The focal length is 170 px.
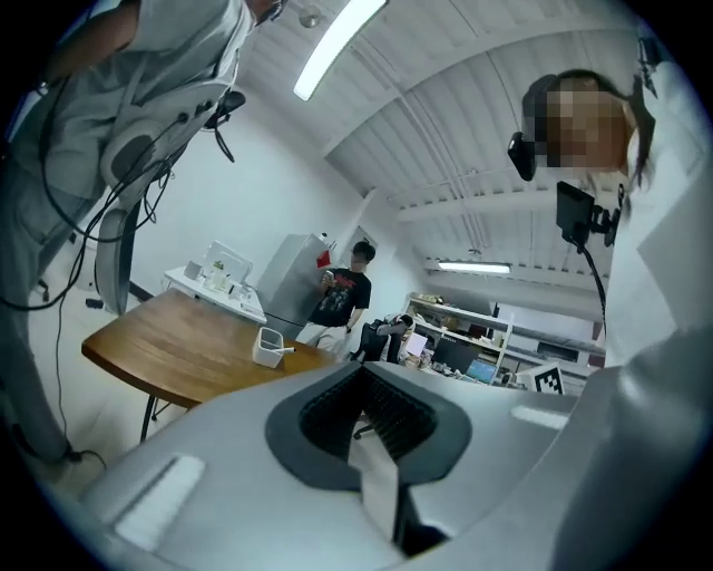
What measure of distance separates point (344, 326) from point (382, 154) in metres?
2.155

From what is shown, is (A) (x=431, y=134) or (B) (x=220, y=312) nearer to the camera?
(B) (x=220, y=312)

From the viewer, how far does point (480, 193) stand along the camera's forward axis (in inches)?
65.82

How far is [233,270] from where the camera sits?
99.9 cm

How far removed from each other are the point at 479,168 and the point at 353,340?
285.8 centimetres

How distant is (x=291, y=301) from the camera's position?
1.500m

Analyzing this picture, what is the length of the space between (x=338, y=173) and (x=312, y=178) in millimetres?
447

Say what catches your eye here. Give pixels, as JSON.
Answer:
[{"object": "holder", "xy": [269, 347]}]

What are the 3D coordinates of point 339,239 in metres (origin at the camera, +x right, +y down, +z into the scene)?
(-0.276, -0.626, 2.338)

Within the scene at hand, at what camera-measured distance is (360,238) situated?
237.3 cm

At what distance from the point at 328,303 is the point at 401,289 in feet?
7.340

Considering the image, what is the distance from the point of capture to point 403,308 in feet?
11.351

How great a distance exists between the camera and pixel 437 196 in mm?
2113

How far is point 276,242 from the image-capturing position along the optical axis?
1845 mm

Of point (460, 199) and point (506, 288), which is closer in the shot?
point (460, 199)

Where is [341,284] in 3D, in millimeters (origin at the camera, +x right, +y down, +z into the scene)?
(-162, 17, 1571)

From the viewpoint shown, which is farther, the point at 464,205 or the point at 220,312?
the point at 464,205

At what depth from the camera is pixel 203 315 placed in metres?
0.535
